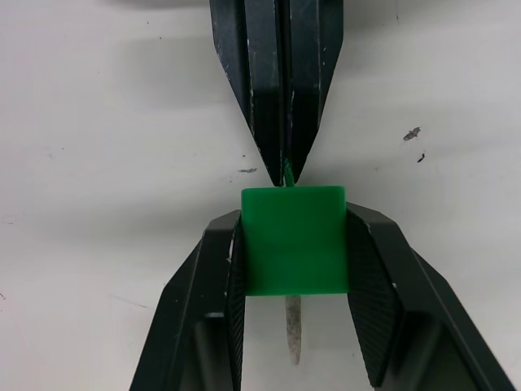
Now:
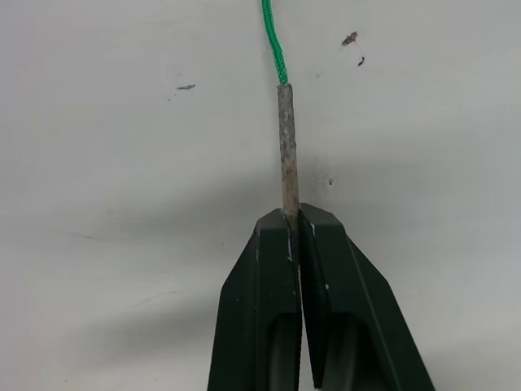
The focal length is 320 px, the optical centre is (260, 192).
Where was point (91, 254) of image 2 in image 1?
[143, 323]
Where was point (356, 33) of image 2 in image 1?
[418, 129]
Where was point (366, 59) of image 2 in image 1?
[426, 156]
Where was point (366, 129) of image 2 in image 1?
[420, 227]
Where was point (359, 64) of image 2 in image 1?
[419, 161]
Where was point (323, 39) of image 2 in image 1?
[385, 133]
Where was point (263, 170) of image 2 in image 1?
hidden
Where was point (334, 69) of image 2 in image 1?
[394, 164]
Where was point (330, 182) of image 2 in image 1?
hidden
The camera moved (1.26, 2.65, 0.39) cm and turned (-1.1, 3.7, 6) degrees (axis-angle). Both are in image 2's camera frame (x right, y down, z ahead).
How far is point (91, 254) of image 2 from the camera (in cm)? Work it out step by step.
In image 1: (143, 323)
Lens distortion: small
With the camera's turn undone = (143, 323) rotated by (1.1, -3.7, -6) degrees = (135, 332)
Parallax in y = 332 - 254 = 78 px
Pixels from centre = 332 - 192 = 140 px
Depth = (focal length * move down - pixels from centre * move ahead) / parallax = (320 * 2.65 - 140 * 0.39) / 78 = (848 - 54.6) / 78 = 793.4 / 78 = 10.2 cm
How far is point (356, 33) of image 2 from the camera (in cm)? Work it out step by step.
In image 1: (418, 129)
Lens distortion: small
With the camera's turn undone = (418, 129) rotated by (1.1, -3.7, -6) degrees = (386, 110)
Parallax in y = 110 - 33 = 77 px
Pixels from centre = 110 - 192 = -82 px
Depth = (focal length * move down - pixels from centre * move ahead) / parallax = (320 * 2.65 - (-82) * 0.39) / 77 = (848 - (-31.98)) / 77 = 879.98 / 77 = 11.4 cm
